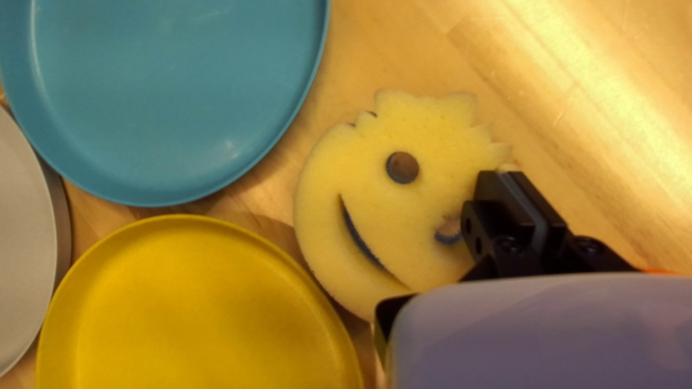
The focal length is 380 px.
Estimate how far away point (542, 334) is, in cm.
6.8
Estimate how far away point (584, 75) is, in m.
0.22
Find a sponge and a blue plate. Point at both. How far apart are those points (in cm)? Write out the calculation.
Sponge: pixel (381, 209), depth ≈ 16.3 cm
Blue plate: pixel (165, 86), depth ≈ 27.6 cm
Gap across the image ≈ 16.8 cm
Depth gap = 27.6 - 16.3 = 11.3 cm
Straight-line distance = √(gap across the image² + depth gap²) = √(16.8² + 11.3²) = 20.2 cm
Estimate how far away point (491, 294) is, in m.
0.08
